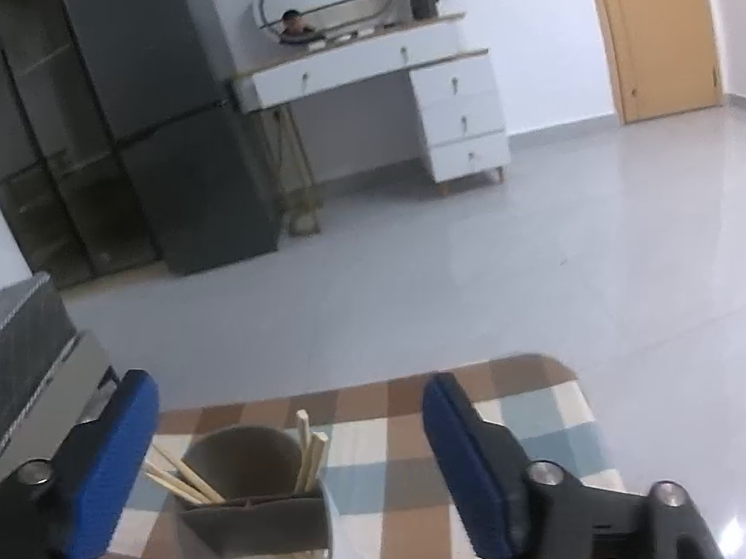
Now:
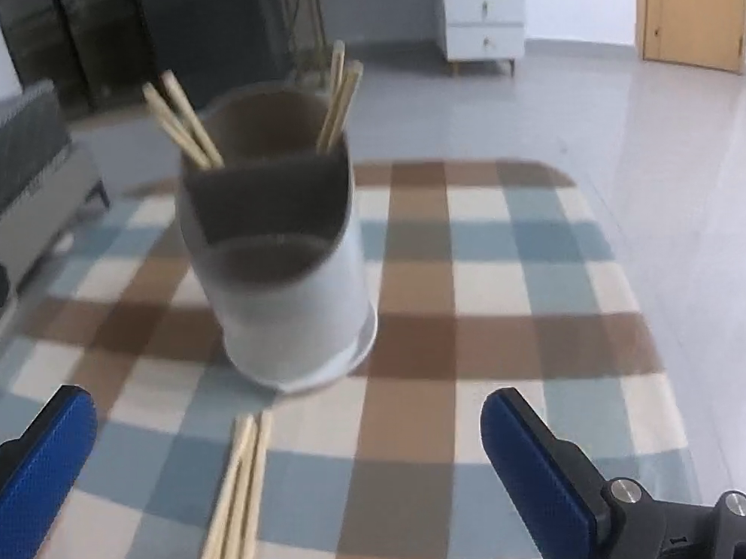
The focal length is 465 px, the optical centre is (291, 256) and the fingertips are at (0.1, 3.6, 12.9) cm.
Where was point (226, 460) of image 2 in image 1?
out of view
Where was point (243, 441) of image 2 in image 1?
out of view
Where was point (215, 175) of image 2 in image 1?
[207, 511]
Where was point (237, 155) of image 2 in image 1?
[225, 486]
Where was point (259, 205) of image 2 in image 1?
[254, 529]
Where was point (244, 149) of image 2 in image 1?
[234, 472]
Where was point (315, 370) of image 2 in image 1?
out of view
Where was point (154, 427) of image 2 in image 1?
out of view
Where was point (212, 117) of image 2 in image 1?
[201, 446]
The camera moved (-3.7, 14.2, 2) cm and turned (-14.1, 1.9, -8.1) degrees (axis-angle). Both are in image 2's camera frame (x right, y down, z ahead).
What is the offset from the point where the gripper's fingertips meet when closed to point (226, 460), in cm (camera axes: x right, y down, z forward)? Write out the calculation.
Match in image 1: out of view, so can't triangulate
Depth ≈ 28.1 cm
Right of the camera ≈ -4.2 cm
Down from the camera ≈ 13.3 cm
From the fingertips = (right, down, depth) − fingertips = (-4.2, 13.3, 28.1) − (0.1, 3.6, 12.9) = (-4.3, 9.7, 15.2) cm
Would the fingertips close on that exact spot? no
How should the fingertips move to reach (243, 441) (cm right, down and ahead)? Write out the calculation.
Match in image 1: out of view, so can't triangulate
Depth ≈ 28.5 cm
Right of the camera ≈ -3.1 cm
Down from the camera ≈ 12.1 cm
From the fingertips = (right, down, depth) − fingertips = (-3.1, 12.1, 28.5) − (0.1, 3.6, 12.9) = (-3.2, 8.5, 15.6) cm
Would the fingertips close on that exact spot? no
